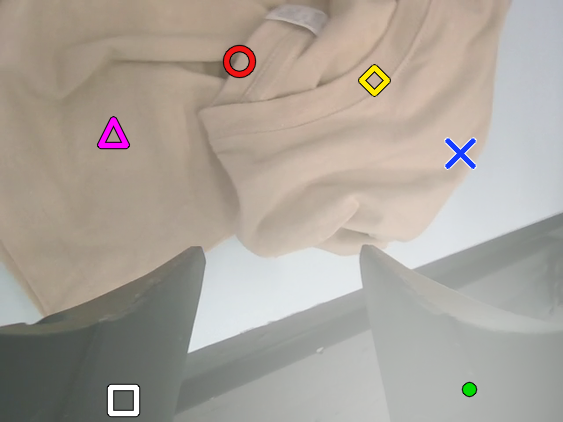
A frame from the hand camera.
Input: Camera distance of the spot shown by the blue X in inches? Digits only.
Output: 9.7
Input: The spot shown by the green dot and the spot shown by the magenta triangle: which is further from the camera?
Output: spot shown by the magenta triangle
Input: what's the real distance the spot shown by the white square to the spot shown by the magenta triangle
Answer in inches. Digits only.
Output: 5.7
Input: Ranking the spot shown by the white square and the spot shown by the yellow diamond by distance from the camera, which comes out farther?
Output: spot shown by the yellow diamond
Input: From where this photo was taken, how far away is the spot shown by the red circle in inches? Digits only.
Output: 7.5
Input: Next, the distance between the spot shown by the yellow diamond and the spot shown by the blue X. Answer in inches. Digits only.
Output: 3.7
